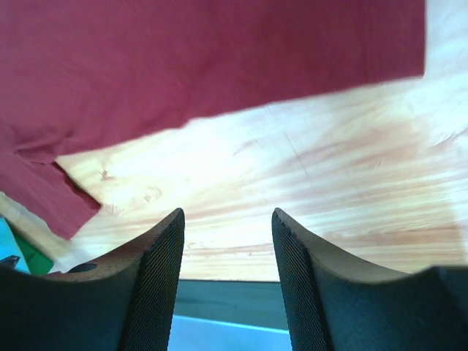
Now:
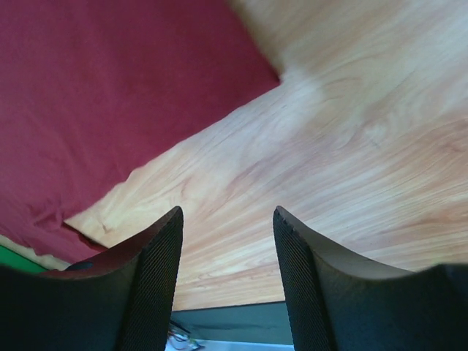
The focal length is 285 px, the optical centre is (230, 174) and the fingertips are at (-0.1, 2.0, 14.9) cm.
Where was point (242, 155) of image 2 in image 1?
[327, 132]
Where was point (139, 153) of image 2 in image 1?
[216, 103]
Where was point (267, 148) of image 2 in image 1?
[357, 131]
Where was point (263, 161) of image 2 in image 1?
[345, 143]
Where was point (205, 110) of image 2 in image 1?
[329, 78]
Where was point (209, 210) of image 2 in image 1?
[251, 178]
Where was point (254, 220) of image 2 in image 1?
[294, 197]
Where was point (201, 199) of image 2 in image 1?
[251, 165]
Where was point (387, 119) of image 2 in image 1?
out of view
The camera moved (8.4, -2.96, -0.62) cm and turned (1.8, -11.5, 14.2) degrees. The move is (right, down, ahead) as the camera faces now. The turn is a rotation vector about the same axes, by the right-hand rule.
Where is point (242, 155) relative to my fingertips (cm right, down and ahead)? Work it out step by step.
Match in image 1: (327, 132)
Lens distortion: small
With the camera's turn undone = (327, 132) rotated by (-1.8, 11.5, -14.2) degrees = (381, 106)
Disparity in x = 381 − 242 = 139 px
Pixels from centre = 381 − 230 = 151 px
Depth = (focal length × move right − pixels from centre × move ahead) ÷ disparity = (285 × 8.4 − 151 × (-0.62)) ÷ 139 = (2394 − (-93.62)) ÷ 139 = 2487.62 ÷ 139 = 17.9 cm
Right of the camera = (x − centre x) × depth ÷ focal length = (242 − 230) × 17.9 ÷ 285 = 0.8 cm
Down from the camera = (y − centre y) × depth ÷ focal length = (155 − 174) × 17.9 ÷ 285 = -1.2 cm
Offset = (right, down, depth) − fingertips = (0.8, -1.2, 17.9) − (-0.1, 2.0, 14.9) = (0.9, -3.2, 3.0) cm
Would closing now pinch that exact spot? no
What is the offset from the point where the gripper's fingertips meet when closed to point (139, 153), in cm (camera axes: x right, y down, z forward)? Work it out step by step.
Match in image 1: (216, 103)
Lens distortion: small
With the camera's turn undone = (216, 103) rotated by (-1.8, 11.5, -14.2) degrees = (257, 111)
Disparity in x = 257 − 139 = 118 px
Pixels from centre = 257 − 230 = 27 px
Depth = (focal length × move right − pixels from centre × move ahead) ÷ disparity = (285 × 8.4 − 27 × (-0.62)) ÷ 118 = (2394 − (-16.74)) ÷ 118 = 2410.74 ÷ 118 = 20.4 cm
Right of the camera = (x − centre x) × depth ÷ focal length = (139 − 230) × 20.4 ÷ 285 = -6.5 cm
Down from the camera = (y − centre y) × depth ÷ focal length = (153 − 174) × 20.4 ÷ 285 = -1.5 cm
Offset = (right, down, depth) − fingertips = (-6.5, -1.5, 20.4) − (-0.1, 2.0, 14.9) = (-6.4, -3.5, 5.5) cm
Would closing now pinch that exact spot? no
